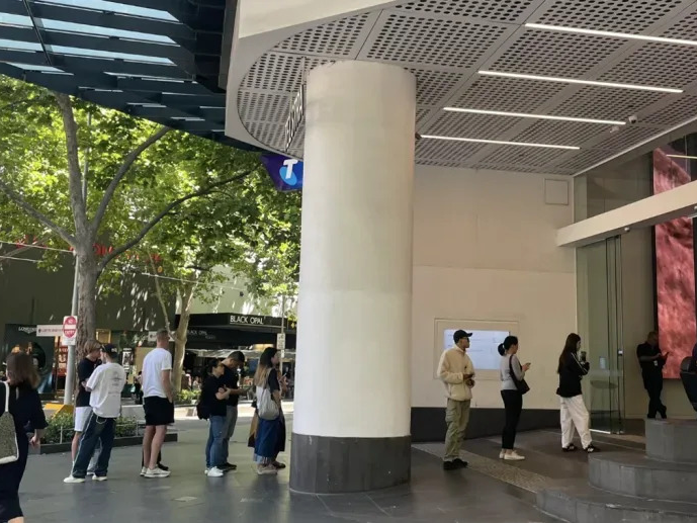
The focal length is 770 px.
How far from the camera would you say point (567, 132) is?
10.7m

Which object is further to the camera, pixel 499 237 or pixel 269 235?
pixel 269 235

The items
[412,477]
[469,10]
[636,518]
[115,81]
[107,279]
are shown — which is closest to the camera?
[636,518]

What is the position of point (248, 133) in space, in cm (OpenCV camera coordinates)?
(-145, -186, 1111)

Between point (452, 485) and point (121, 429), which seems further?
point (121, 429)

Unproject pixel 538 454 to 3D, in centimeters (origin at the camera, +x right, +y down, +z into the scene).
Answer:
(250, 254, 1012)

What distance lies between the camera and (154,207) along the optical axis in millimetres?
20166

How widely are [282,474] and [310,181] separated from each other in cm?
369

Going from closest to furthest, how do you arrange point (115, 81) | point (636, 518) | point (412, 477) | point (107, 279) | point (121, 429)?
point (636, 518)
point (412, 477)
point (115, 81)
point (121, 429)
point (107, 279)

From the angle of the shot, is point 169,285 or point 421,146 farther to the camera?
point 169,285

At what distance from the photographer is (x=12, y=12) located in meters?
9.17

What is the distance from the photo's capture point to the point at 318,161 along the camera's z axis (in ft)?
27.3

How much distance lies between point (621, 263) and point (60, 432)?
9.82m

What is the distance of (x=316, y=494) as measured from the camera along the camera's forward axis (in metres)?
7.86

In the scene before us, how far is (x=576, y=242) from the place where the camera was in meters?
12.5

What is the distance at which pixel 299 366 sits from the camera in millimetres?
8285

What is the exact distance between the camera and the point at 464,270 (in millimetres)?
12397

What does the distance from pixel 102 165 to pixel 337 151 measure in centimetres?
1028

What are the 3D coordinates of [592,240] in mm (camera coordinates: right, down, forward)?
(3884, -339, 12255)

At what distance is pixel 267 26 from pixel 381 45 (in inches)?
47.4

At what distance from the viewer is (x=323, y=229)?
818cm

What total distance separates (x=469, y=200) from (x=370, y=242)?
4.90m

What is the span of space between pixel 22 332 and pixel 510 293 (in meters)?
22.4
